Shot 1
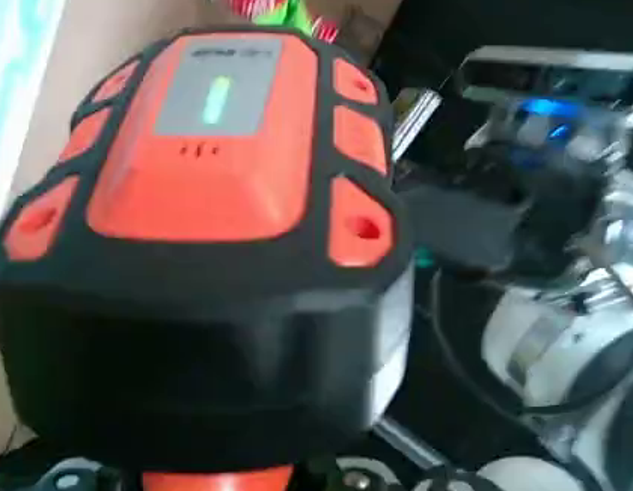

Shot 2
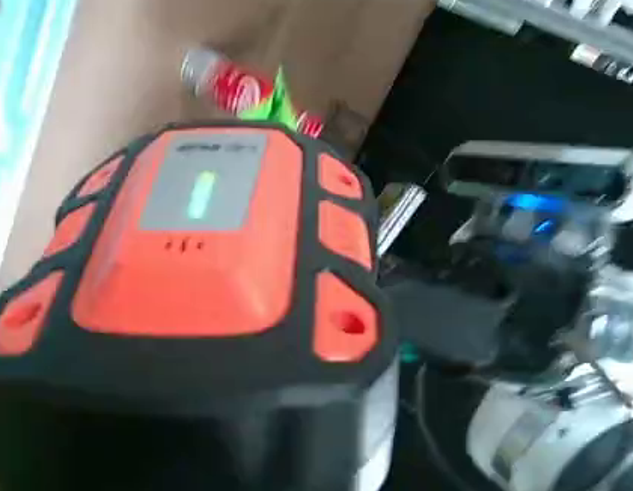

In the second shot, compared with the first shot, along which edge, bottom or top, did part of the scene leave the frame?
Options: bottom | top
bottom

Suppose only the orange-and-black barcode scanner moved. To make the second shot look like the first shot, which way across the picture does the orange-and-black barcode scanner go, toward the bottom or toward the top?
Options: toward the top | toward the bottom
toward the top

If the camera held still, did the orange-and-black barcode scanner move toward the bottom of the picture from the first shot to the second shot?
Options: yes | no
yes

